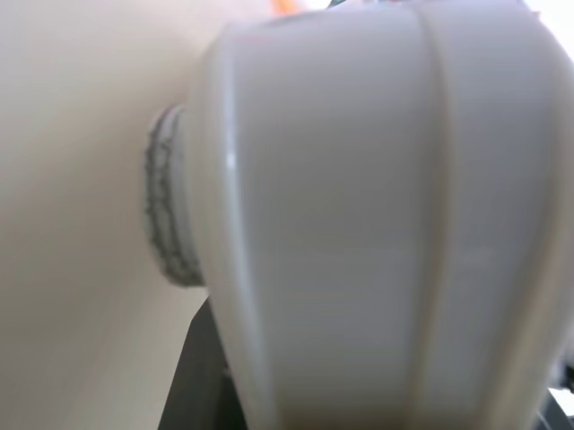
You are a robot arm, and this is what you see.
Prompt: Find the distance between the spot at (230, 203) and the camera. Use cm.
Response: The depth is 5.0 cm.

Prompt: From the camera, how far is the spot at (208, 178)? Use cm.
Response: It's roughly 5.1 cm from the lens.

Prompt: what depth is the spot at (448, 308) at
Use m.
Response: It's about 0.052 m away.

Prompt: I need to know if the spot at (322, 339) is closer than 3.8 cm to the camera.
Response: Nope.

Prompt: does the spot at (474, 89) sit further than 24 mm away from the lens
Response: Yep.

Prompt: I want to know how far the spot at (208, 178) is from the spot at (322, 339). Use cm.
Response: Looks like 2.9 cm.

